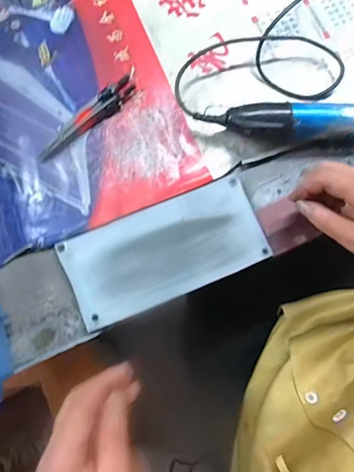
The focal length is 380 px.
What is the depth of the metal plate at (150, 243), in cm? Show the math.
Opposite edges: (72, 289), (257, 216)
True size ~ 20.0 cm
Size in pixels = sqrt((257 - 72)**2 + (289 - 216)**2) = 199 px
Depth = focal length * true size / size in pixels = 380 * 20.0 / 199 = 38.2 cm
